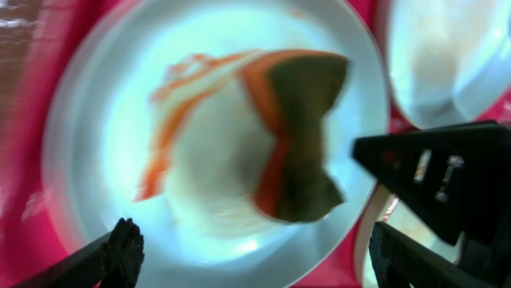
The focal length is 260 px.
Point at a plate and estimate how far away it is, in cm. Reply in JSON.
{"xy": [153, 31], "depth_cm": 11.6}
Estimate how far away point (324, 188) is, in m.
0.141
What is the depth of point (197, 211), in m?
0.149
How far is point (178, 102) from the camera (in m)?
0.129
